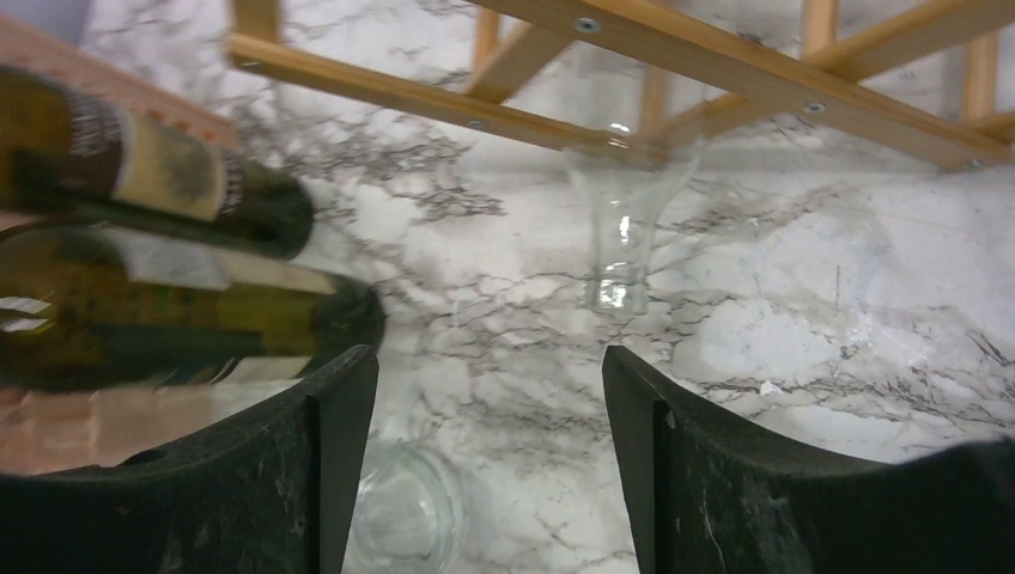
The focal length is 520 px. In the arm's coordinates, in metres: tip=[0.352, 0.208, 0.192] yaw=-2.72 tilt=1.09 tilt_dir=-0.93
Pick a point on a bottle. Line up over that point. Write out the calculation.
Bottle: at (135, 307)
Where the gripper would land: (615, 368)
Gap right in the picture ~ -0.162 m
Gap up in the picture ~ 0.023 m
Picture right, in the arm's axes = (cos(yaw), sin(yaw)) = (cos(-2.72), sin(-2.72)) = (-0.912, -0.409)
Picture up, in the arm's axes = (-sin(yaw), cos(yaw)) = (0.409, -0.912)
Move = gap right * picture right + gap up * picture up = -0.162 * (-0.912, -0.409) + 0.023 * (0.409, -0.912) = (0.157, 0.045) m
New position = tip + move = (0.352, 0.208) + (0.157, 0.045) = (0.509, 0.253) m
Distance to move = sqrt(0.157**2 + 0.045**2) = 0.163 m
Lined up to begin with (within 0.02 m)? 0.163 >= 0.02, so no
